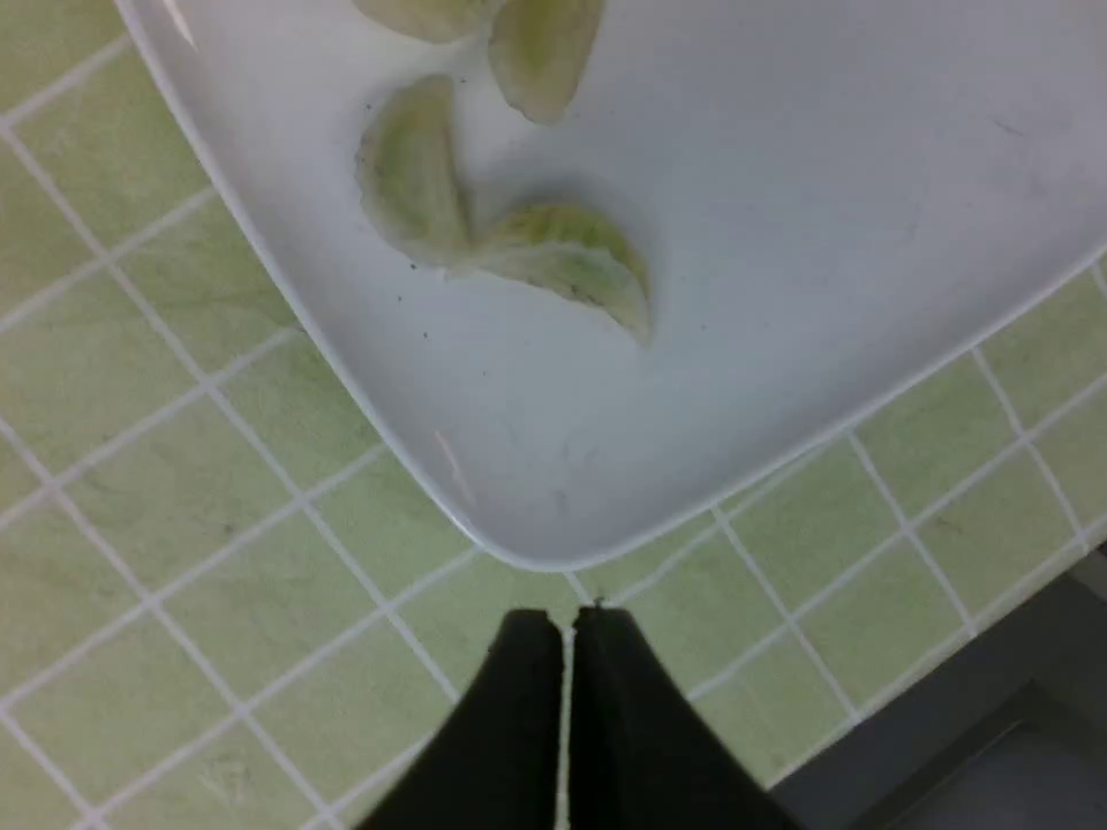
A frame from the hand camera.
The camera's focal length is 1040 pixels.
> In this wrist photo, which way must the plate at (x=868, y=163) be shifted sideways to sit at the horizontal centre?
left
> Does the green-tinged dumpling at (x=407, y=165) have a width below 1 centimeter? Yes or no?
no
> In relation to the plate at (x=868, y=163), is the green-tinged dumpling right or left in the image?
left
